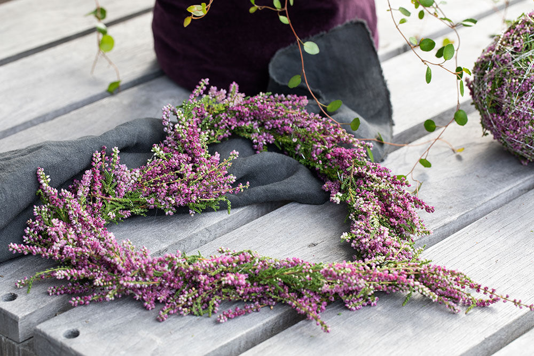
- quick q: the heart-shaped heather wreath seen at (207, 188) under 44 centimetres from the cam?
- No
- From the viewpoint of this shot, is pixel (440, 86) under 200 centimetres away?
- Yes
- 100 centimetres — is pixel (1, 178) closer than that to the camera?
- Yes
- Report the depth value at pixel (508, 210). A rough figure will do. Say it as you would aloud.
- Seventy-three centimetres
- Tell me how far into the scene pixel (394, 260) sits, measured from the camera. A rough figure will do. Say it as you would aloud.
- Sixty-five centimetres
- Length of the straight line joining pixel (440, 86) and the heart-shaped heather wreath seen at (207, 188)? A rough figure will do. Say it as you would aloud.
- Thirty centimetres
